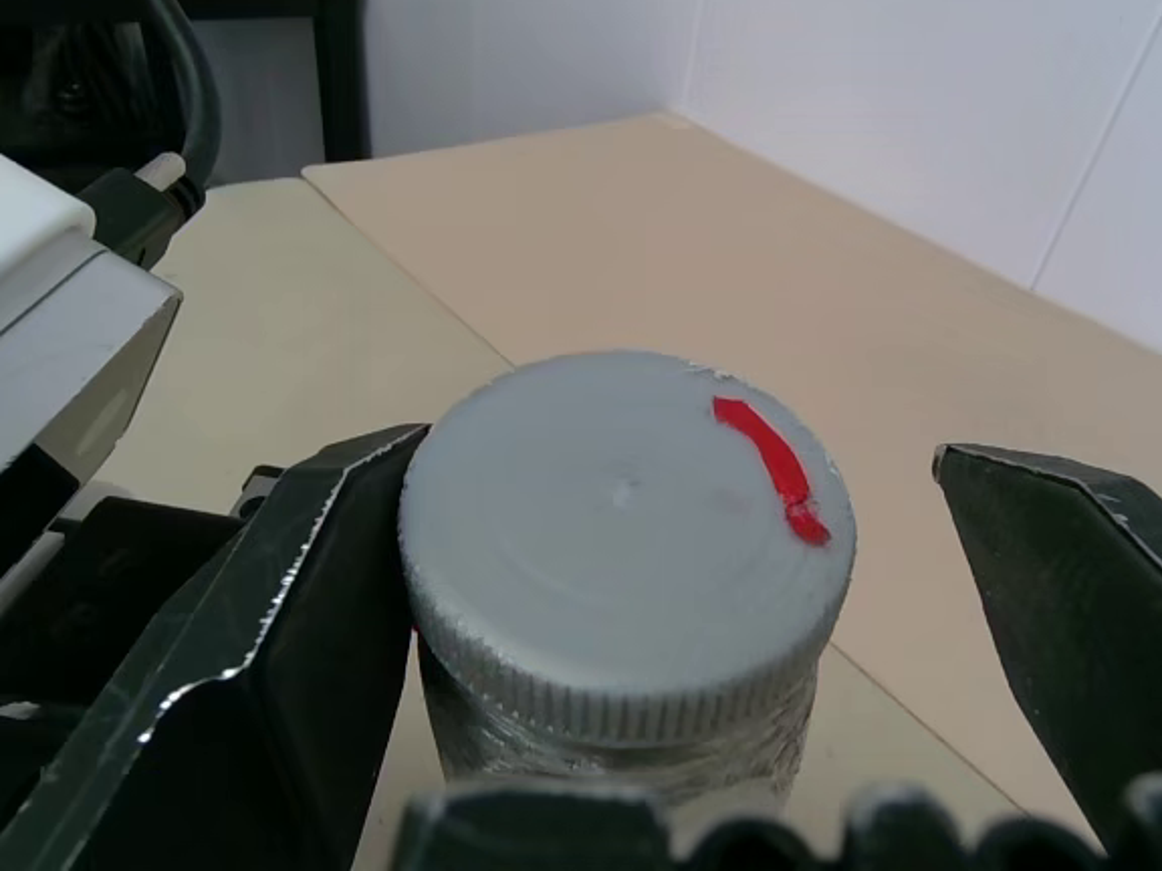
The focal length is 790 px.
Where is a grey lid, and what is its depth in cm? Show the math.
Pixel: (626, 529)
Endpoints: (402, 549), (854, 549)
Size in the image = 854 - 402 = 452 px
Actual size ≈ 4.5 cm
Depth = focal length × actual size / size in the image = 790 × 4.5 / 452 = 7.9 cm
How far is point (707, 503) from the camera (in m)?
0.08
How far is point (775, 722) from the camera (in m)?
0.07
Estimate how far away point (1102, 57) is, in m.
0.54
